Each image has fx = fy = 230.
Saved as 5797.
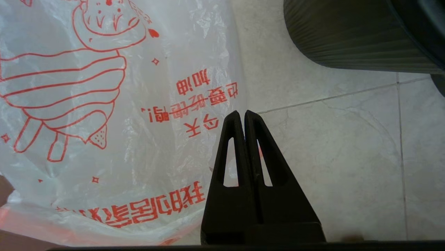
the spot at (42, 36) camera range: 271 mm.
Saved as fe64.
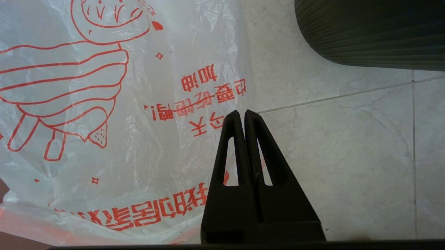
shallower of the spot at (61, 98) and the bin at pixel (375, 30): The bin at pixel (375, 30).
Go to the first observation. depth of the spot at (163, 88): 295 mm.
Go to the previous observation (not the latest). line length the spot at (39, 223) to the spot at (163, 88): 228 mm.
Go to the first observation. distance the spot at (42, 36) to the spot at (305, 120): 413 mm.
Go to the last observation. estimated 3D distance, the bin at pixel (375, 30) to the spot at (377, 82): 257 mm.
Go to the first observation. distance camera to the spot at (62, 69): 282 mm.
